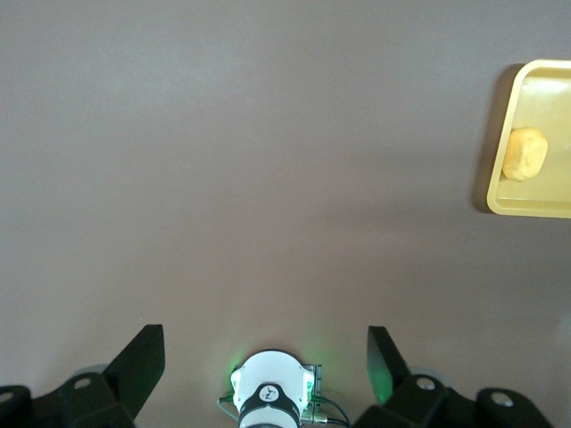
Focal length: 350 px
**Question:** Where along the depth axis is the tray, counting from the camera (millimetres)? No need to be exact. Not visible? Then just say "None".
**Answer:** The image puts the tray at a depth of 637 mm.

